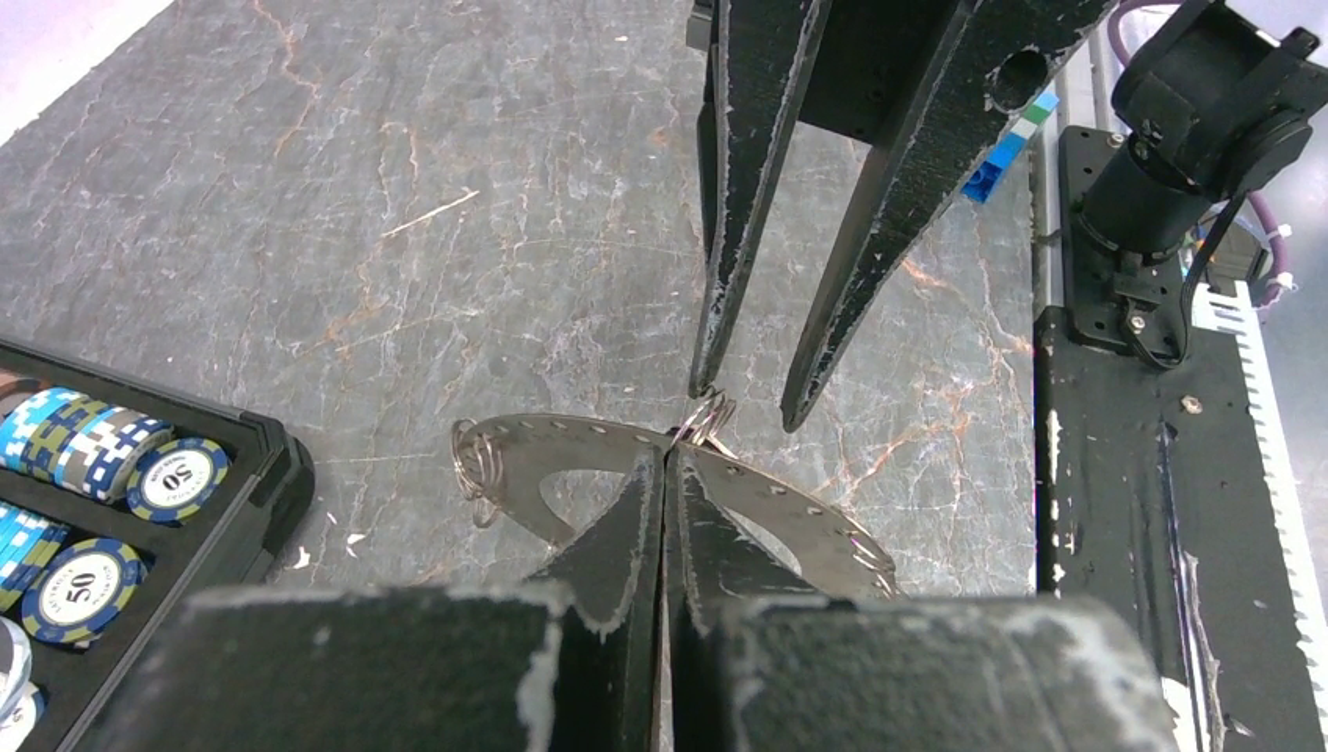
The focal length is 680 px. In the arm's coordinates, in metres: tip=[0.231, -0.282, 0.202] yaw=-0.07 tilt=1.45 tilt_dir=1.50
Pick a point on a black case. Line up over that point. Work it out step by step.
Black case: pixel (209, 552)
Going straight down, the gripper lands at: (671, 644)
Gap right in the image ≈ -0.186 m
Gap up in the image ≈ 0.023 m
Image right, in the arm's axes = (cos(yaw), sin(yaw)) = (cos(-0.07), sin(-0.07)) = (0.998, -0.070)
Image up, in the arm's axes = (-sin(yaw), cos(yaw)) = (0.070, 0.998)
Move = gap right × image right + gap up × image up = -0.186 × (0.998, -0.070) + 0.023 × (0.070, 0.998) = (-0.184, 0.036) m
Goal = tip + move = (0.231, -0.282) + (-0.184, 0.036) = (0.047, -0.246) m
Length of the move = √((-0.184)² + 0.036²) = 0.187 m
Lined up to begin with (within 0.02 m)? 0.187 ≥ 0.02, so no
